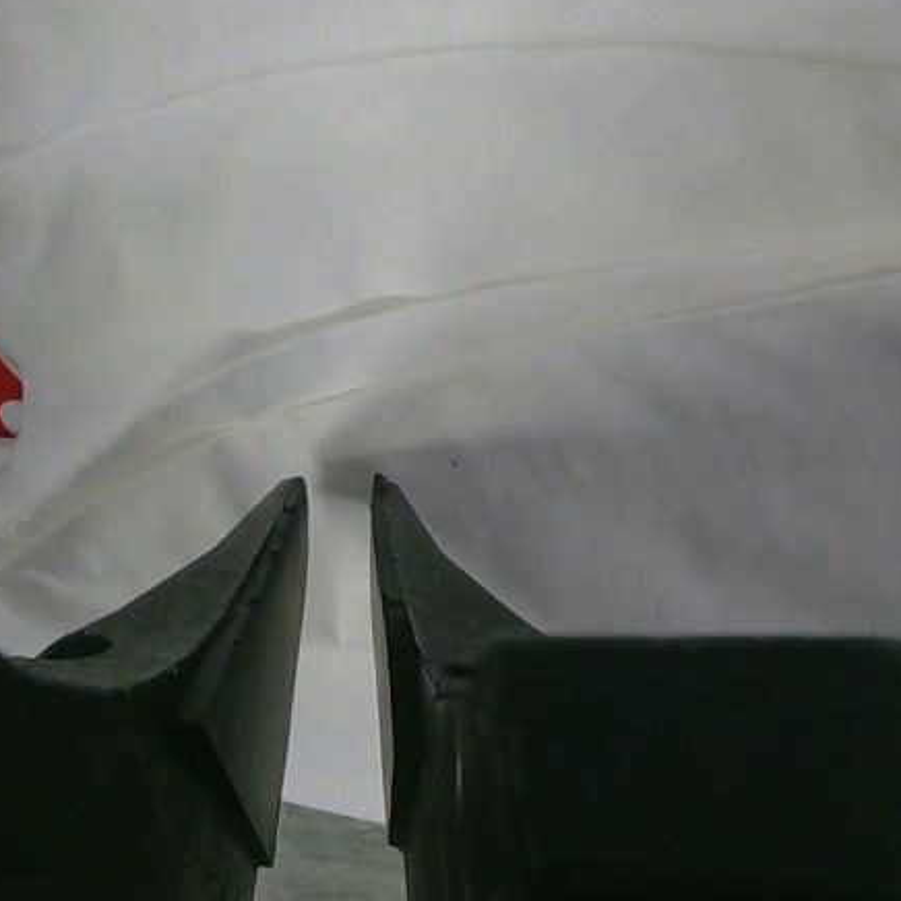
(1) Please estimate the fingertips' distance from the white cloth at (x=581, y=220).
Solution: roughly 6.5 cm
